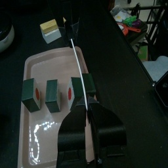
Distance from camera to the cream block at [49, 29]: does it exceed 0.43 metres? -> No.
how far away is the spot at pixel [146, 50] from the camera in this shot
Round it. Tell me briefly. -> Approximately 1.47 metres.
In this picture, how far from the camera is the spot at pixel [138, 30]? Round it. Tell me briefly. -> It's 0.78 metres away.
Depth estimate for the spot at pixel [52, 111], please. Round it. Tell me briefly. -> Roughly 0.23 metres from the viewpoint.
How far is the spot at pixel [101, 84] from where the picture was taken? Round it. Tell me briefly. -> The spot at pixel [101, 84] sits about 0.28 metres away.
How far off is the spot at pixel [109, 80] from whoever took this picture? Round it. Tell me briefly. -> It's about 0.28 metres away.
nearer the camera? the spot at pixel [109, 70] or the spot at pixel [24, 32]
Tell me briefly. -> The spot at pixel [109, 70] is nearer the lens.
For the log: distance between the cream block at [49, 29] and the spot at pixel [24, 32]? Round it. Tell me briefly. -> 0.12 metres or so.
